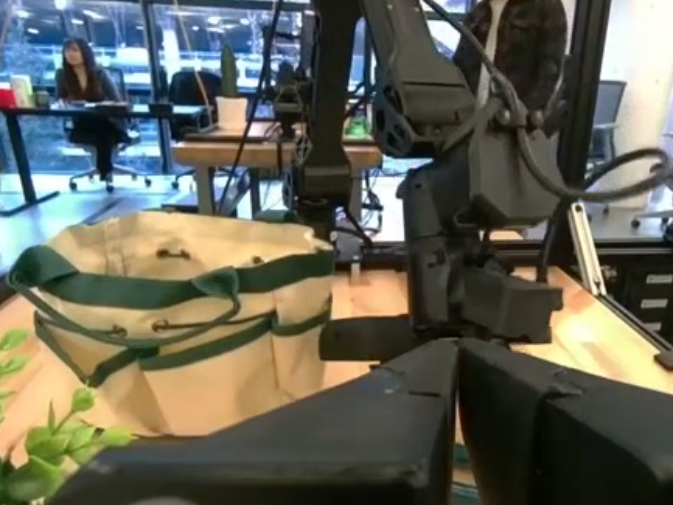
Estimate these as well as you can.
Straight-line range from the fingertips to the canvas bag at 181,297: 25.7 centimeters.
